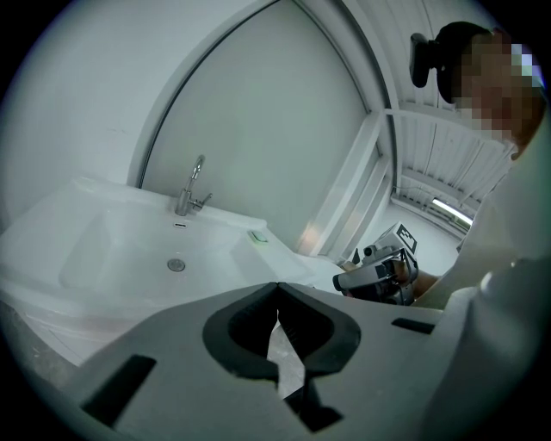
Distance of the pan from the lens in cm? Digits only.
not in the image

